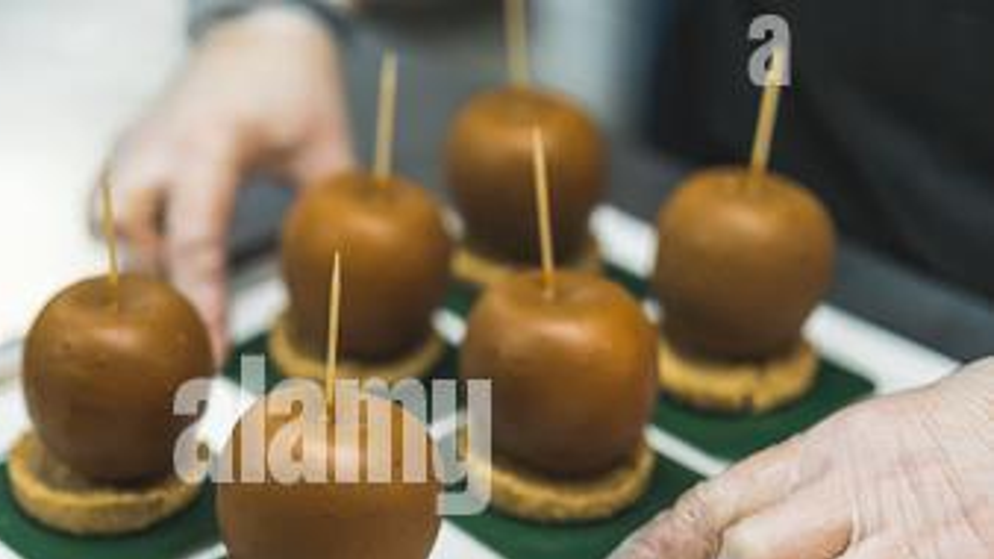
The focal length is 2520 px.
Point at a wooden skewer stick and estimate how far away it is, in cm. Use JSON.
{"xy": [542, 210], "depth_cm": 91.2}
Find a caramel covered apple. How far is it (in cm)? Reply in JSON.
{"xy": [324, 522], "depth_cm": 83.7}
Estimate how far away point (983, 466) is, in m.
0.858
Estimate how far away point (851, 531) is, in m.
0.848
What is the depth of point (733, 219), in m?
0.963
